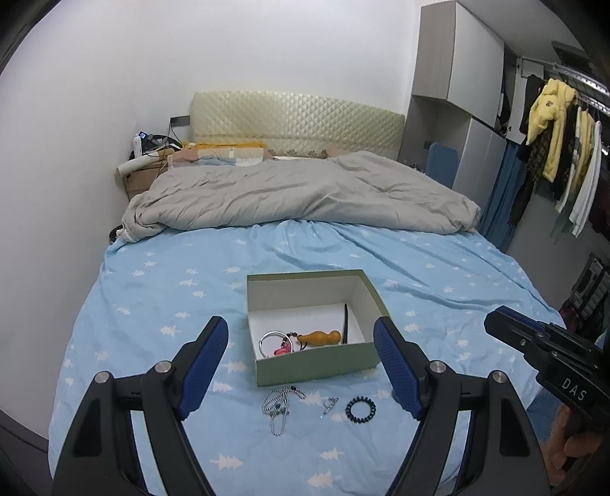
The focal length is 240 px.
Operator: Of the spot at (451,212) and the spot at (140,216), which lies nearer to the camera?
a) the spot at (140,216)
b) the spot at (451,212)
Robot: a
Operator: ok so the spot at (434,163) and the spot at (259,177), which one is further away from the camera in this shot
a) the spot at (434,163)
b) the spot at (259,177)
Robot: a
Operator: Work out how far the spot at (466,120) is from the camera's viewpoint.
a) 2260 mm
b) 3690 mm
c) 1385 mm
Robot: c
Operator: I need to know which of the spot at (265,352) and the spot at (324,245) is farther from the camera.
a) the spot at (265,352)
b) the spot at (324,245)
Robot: b
